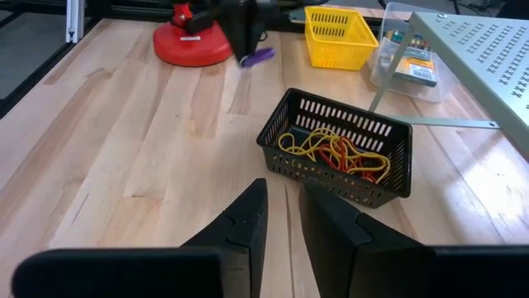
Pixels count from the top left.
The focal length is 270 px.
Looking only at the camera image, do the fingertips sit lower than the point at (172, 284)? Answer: No.
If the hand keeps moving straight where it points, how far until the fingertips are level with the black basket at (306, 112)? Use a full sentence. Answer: Projected onto the approach axis, the distance from the fingertips to the black basket at (306, 112) comes to 25.0 centimeters.
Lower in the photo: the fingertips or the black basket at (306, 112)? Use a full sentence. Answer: The fingertips are lower in the photo.
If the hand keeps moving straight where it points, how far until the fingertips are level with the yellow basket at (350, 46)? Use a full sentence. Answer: Projected onto the approach axis, the distance from the fingertips to the yellow basket at (350, 46) comes to 38.0 centimeters.
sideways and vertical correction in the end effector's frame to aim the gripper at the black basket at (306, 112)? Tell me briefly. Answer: Shift 4.5 centimeters right and 2.6 centimeters down.
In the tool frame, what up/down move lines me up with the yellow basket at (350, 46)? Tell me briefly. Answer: Move the gripper 5.4 centimeters up.
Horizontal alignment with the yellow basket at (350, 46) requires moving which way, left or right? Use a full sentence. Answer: Relative to the gripper, the yellow basket at (350, 46) is on the right.
